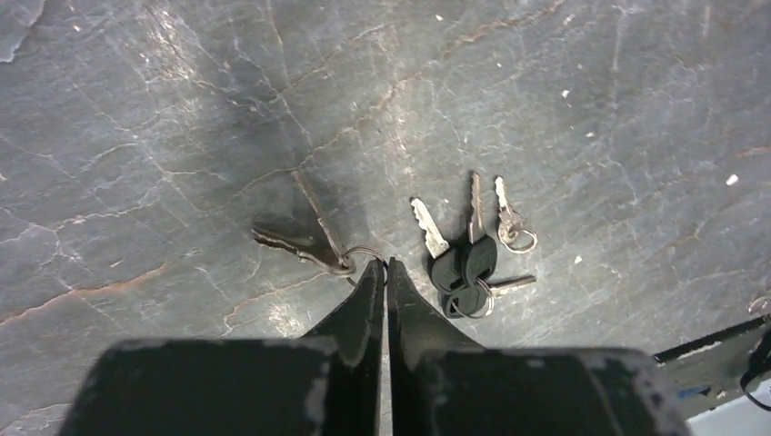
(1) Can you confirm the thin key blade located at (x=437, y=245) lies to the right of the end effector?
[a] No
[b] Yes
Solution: b
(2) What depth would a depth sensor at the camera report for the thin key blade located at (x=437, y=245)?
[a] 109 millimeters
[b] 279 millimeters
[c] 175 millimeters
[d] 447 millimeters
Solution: c
